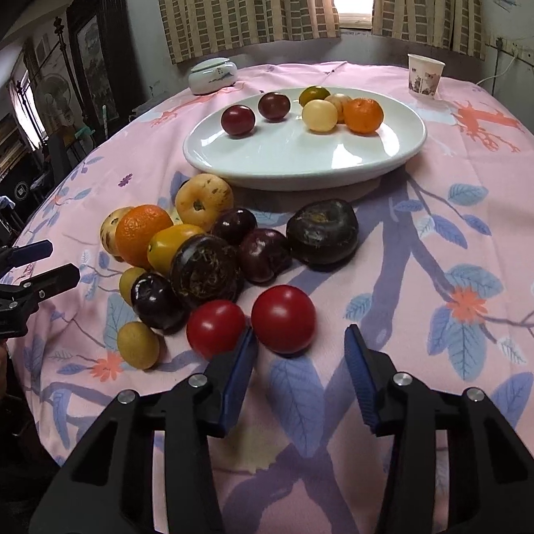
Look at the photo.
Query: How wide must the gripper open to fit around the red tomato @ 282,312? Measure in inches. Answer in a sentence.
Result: In reality, the red tomato @ 282,312 is 1.2 inches wide.
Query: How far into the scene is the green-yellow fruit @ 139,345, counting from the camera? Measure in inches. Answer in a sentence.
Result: From the viewpoint of this photo, the green-yellow fruit @ 139,345 is 4.3 inches away.
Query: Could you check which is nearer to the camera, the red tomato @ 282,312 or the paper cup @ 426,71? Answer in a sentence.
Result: Comparing how far the red tomato @ 282,312 and the paper cup @ 426,71 are from the camera, the nearer is the red tomato.
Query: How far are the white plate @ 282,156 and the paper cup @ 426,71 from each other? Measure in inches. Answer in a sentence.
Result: From the white plate @ 282,156 to the paper cup @ 426,71 it is 13.7 inches.
